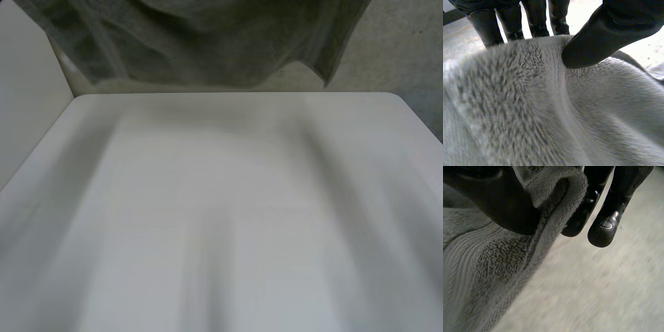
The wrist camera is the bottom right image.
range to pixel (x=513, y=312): 55.0 cm
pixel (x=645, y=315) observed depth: 60.4 cm
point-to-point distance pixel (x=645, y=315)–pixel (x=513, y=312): 46.8 cm
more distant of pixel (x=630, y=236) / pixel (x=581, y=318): Pixel (x=630, y=236)
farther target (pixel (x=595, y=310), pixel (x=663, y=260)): Pixel (x=663, y=260)
